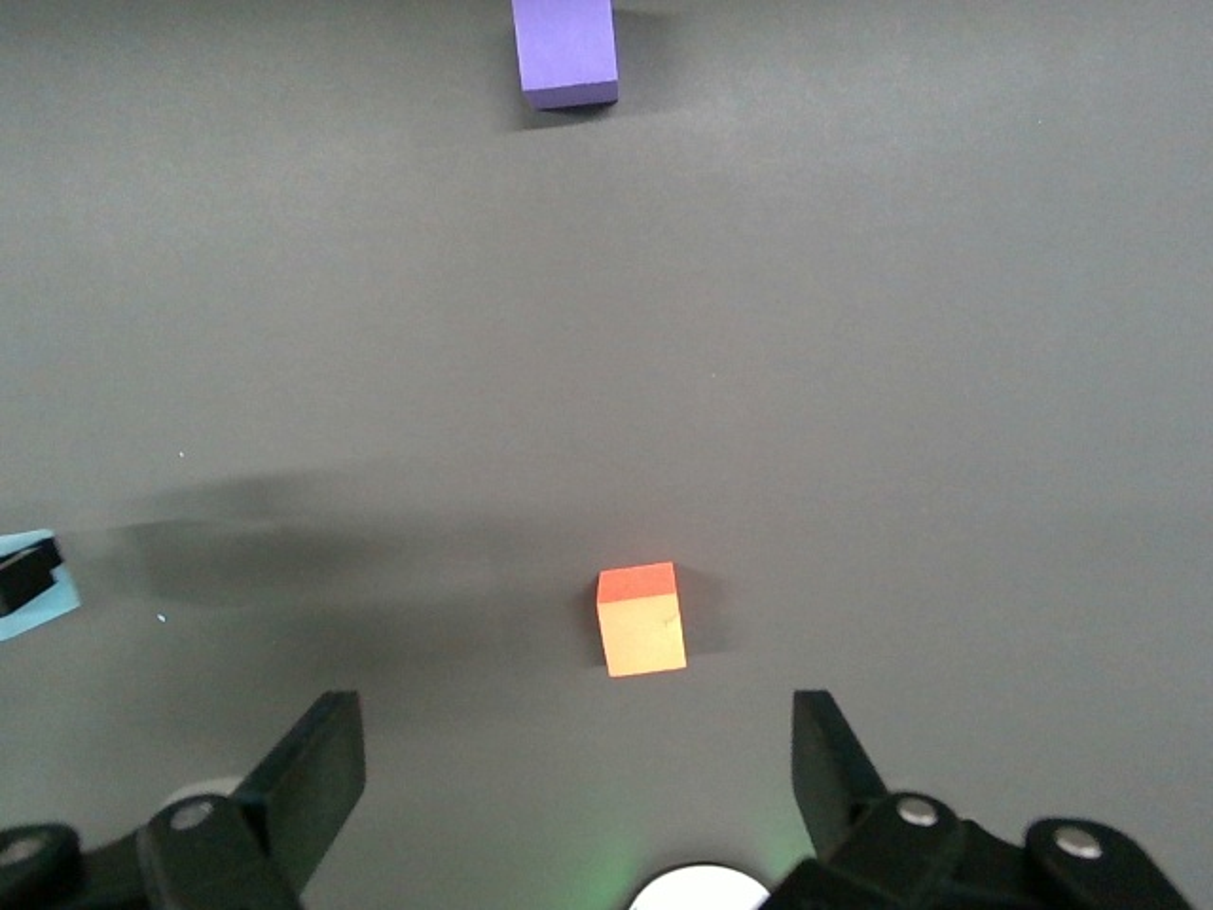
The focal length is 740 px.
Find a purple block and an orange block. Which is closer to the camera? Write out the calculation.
Purple block: pixel (565, 36), depth ≈ 45.7 cm
Orange block: pixel (637, 598), depth ≈ 55.1 cm
Comparison: 45.7 < 55.1
Closer to the camera: purple block
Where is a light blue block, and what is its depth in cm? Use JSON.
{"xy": [57, 601], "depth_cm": 48.1}
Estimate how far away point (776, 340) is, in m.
0.552
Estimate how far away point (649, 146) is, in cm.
52.1
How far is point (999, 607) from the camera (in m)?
0.601
